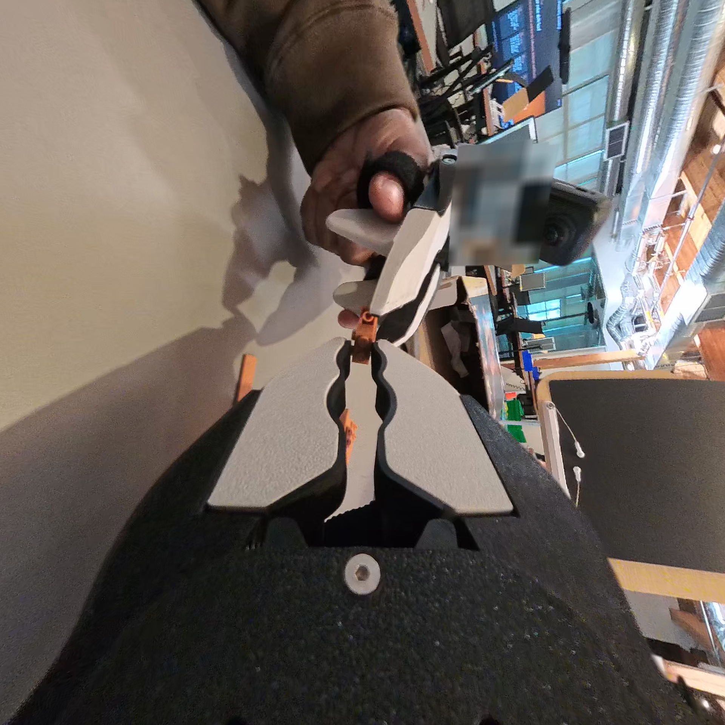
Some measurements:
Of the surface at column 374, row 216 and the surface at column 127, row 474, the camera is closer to the surface at column 127, row 474.
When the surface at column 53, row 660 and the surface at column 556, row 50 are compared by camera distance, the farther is the surface at column 556, row 50.
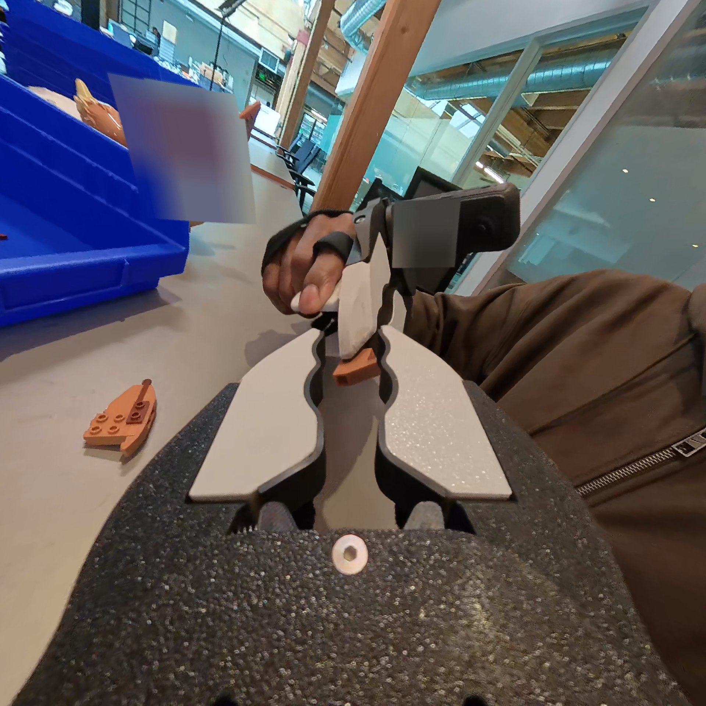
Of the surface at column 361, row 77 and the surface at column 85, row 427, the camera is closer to the surface at column 85, row 427.
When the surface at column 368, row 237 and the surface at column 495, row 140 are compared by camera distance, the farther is the surface at column 495, row 140.
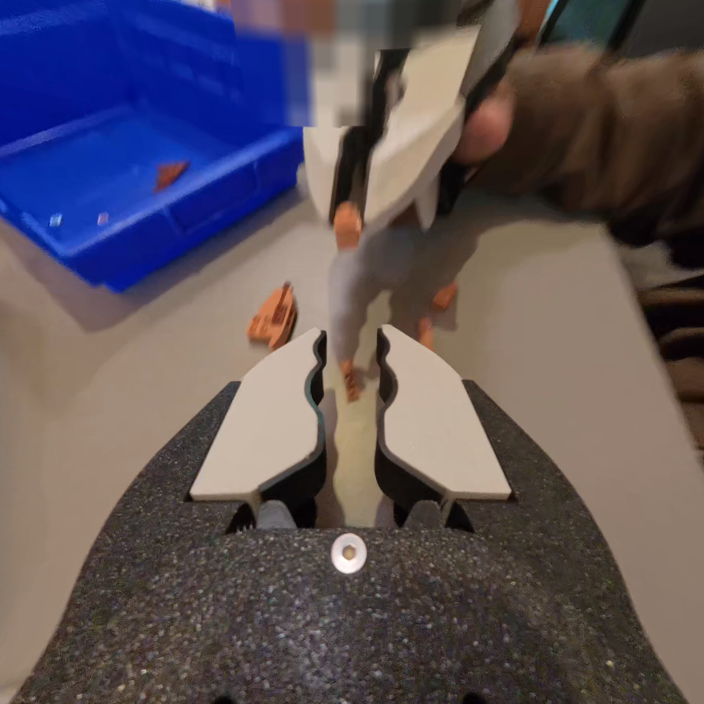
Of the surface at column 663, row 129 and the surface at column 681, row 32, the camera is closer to the surface at column 663, row 129.
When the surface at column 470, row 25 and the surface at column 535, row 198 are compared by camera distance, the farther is the surface at column 535, row 198.
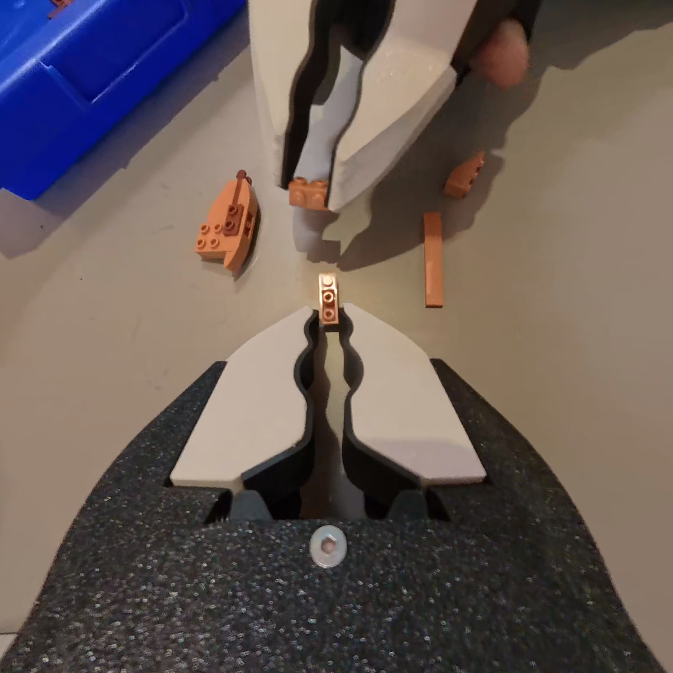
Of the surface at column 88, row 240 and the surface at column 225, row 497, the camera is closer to the surface at column 225, row 497.
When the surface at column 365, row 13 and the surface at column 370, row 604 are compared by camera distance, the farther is the surface at column 365, row 13.
